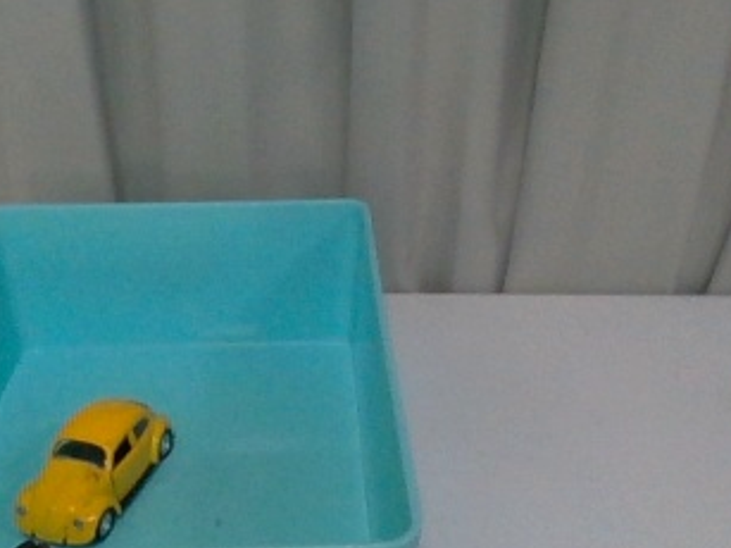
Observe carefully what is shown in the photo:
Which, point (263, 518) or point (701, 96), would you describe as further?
point (701, 96)

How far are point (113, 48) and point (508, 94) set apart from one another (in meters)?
0.25

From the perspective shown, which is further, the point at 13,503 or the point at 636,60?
the point at 636,60

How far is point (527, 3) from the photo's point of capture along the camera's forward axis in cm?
60.1

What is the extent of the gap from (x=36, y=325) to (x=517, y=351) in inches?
12.76

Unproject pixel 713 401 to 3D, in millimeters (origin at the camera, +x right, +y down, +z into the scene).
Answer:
(221, 82, 605)

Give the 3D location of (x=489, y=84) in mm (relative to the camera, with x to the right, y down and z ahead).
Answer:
(78, -118, 611)

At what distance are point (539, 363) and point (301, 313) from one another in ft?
0.54

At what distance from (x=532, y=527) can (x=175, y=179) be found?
32.8 centimetres

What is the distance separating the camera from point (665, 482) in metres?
0.52

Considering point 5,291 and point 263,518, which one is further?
point 5,291

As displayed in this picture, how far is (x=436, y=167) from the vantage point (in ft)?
2.09

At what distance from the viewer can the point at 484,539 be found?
0.47m

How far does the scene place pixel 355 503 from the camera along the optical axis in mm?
490

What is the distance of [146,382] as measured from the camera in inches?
23.40

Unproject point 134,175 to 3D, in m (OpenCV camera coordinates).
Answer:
(-0.154, -0.065, 0.637)

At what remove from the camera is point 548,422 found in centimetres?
57.7

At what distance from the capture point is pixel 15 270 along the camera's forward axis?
597 millimetres

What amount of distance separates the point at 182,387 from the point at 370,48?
239 millimetres

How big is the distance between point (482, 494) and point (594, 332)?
218mm

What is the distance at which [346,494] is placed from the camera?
1.627 feet
